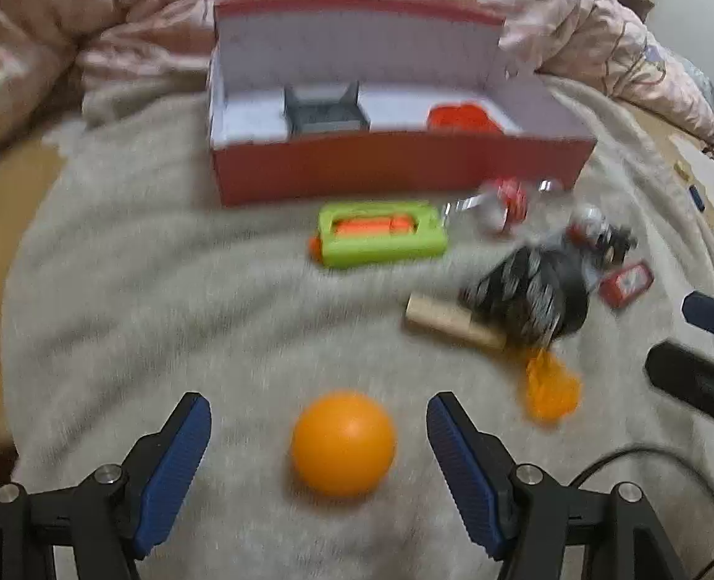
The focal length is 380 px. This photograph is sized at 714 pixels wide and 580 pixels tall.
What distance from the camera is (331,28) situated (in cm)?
27.4

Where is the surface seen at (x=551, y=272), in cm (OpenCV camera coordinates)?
(9.3, -0.9, 16.2)

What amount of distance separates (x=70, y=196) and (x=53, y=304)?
0.302ft

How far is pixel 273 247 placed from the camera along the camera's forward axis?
0.202 m

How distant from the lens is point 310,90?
307mm

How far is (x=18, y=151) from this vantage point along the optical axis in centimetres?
25.2

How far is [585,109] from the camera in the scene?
1.226ft

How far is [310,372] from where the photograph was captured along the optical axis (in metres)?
0.169

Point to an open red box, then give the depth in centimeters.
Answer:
(402, 174), 22.6 centimeters

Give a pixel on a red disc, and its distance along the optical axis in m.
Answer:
[464, 118], 0.279 m

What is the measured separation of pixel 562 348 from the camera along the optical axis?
193mm

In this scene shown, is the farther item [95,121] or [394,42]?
[394,42]

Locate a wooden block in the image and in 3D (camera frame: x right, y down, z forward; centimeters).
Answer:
(451,322), at (4.7, 1.6, 18.1)

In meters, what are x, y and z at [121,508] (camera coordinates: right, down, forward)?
(-0.049, 0.047, 0.059)

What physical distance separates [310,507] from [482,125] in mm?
291

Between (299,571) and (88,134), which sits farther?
(88,134)

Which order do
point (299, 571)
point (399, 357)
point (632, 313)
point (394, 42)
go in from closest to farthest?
point (299, 571) → point (399, 357) → point (632, 313) → point (394, 42)

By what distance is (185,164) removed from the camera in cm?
23.6

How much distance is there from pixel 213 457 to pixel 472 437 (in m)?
0.109

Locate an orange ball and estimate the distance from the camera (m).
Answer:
(343, 443), 0.121 m

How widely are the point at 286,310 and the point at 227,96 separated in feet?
0.764
